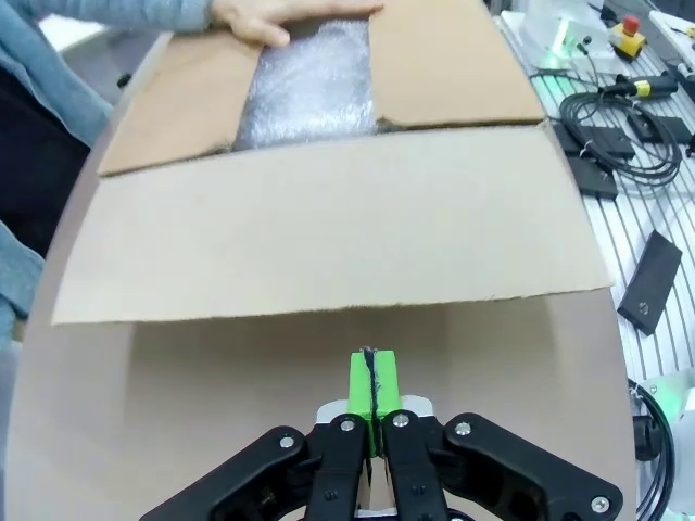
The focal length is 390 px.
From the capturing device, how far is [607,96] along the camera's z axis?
55.2cm

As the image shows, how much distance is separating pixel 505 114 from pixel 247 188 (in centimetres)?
18.2

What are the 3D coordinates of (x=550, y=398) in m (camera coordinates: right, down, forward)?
(0.147, 0.091, 0.259)

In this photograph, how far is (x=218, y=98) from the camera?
294 millimetres

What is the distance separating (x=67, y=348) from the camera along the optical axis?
314 mm

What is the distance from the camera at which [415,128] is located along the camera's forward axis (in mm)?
252

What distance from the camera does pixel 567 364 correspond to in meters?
0.27

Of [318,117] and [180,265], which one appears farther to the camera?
[318,117]

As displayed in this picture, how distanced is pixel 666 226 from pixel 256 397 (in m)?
0.59

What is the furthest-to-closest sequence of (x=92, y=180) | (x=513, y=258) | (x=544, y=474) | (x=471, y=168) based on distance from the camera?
(x=92, y=180)
(x=471, y=168)
(x=513, y=258)
(x=544, y=474)

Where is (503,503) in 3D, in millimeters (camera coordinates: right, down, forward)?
(40, 61, 88)

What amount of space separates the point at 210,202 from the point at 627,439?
1.145 ft

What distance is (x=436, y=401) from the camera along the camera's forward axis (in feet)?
0.88

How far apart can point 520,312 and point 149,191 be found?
11.47 inches

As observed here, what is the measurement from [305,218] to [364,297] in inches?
2.40

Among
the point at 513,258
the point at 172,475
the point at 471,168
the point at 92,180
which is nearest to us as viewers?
the point at 513,258

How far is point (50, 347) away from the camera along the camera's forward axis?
0.32 m

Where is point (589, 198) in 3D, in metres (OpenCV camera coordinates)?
(0.339, -0.114, 0.487)

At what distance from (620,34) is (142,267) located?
3.148 ft

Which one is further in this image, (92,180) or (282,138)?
(92,180)

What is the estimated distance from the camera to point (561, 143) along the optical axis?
1.707 feet

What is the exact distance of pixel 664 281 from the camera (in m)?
0.40

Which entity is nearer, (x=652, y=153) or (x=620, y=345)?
(x=620, y=345)
